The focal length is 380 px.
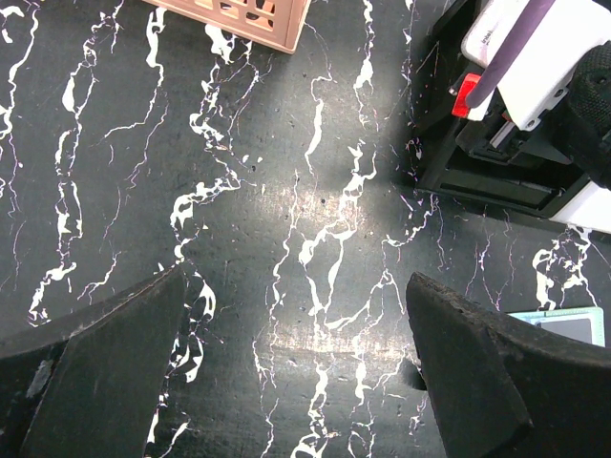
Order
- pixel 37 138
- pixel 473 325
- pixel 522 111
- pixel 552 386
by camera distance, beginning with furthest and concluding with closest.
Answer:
pixel 37 138 > pixel 522 111 > pixel 473 325 > pixel 552 386

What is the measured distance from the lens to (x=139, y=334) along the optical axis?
4.25 inches

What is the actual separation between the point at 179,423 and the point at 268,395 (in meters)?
0.07

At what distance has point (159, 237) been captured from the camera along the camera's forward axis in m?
0.30

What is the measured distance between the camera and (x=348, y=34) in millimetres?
323

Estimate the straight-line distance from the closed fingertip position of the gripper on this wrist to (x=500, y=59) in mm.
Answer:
131

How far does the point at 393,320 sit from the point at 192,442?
0.19m

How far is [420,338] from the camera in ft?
0.43

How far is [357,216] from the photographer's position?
318mm

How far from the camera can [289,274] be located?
1.014 feet

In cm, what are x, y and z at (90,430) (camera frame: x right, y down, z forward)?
(-4.7, 4.5, 8.3)

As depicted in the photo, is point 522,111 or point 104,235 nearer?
point 522,111

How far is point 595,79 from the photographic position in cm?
17.8

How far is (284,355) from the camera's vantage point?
306mm

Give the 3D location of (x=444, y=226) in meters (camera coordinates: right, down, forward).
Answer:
(0.128, -0.004, 0.327)

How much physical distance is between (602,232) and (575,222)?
0.210 ft

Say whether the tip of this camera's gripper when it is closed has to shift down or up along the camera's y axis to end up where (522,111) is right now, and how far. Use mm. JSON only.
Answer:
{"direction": "up", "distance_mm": 80}

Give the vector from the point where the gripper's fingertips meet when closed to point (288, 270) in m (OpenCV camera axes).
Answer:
(-0.006, 0.013, 0.160)

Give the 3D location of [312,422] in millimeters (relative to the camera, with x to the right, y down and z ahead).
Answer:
(12, 157, 306)

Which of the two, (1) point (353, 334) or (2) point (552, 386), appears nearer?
(2) point (552, 386)

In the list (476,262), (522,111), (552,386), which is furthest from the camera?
(476,262)

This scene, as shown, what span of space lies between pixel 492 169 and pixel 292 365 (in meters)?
0.22

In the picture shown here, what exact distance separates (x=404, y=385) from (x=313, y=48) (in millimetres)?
299

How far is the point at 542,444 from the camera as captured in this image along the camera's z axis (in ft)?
0.22

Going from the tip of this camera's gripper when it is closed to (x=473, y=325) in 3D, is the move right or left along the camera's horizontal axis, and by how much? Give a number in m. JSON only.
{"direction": "right", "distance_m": 0.045}

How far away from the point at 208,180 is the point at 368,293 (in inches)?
6.37
